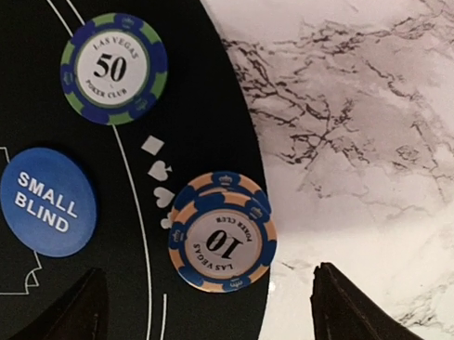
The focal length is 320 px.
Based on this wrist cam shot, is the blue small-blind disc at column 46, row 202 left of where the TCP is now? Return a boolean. true
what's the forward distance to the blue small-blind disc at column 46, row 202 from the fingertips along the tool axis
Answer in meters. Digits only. 0.034
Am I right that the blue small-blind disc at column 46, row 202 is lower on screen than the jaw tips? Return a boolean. false
